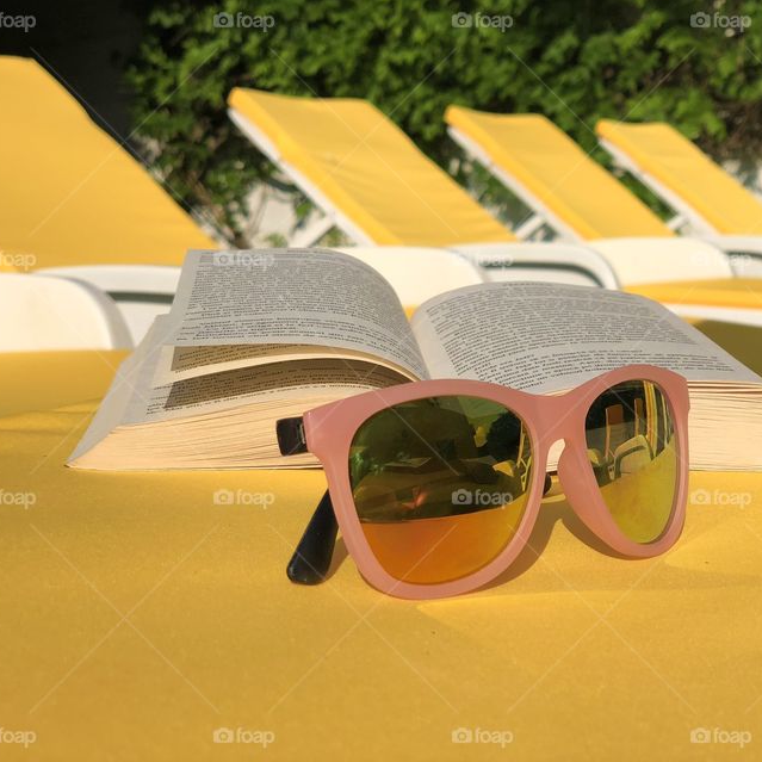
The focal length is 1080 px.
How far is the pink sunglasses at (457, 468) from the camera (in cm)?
66.7
